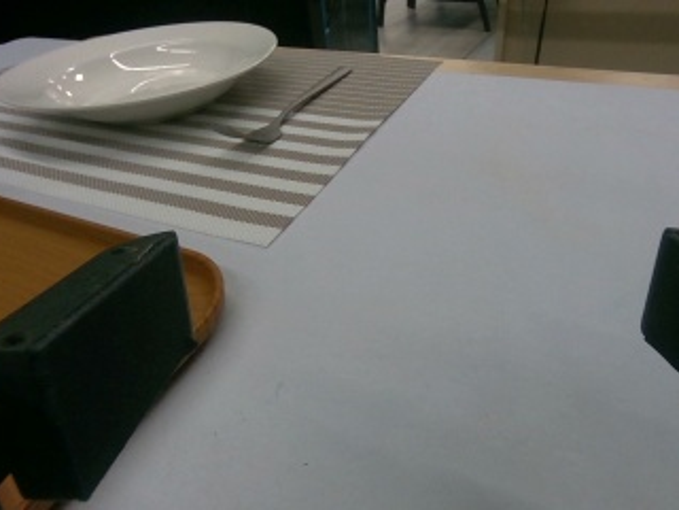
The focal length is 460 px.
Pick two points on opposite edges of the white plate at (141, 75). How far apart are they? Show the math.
Actual size ≈ 18.5 cm
Edge pixels: (0, 100), (266, 55)
Size in the image = √((266 − 0)² + (100 − 55)²) = 270 px
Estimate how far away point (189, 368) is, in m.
0.17
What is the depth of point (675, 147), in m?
0.28
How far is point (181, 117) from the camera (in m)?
0.36
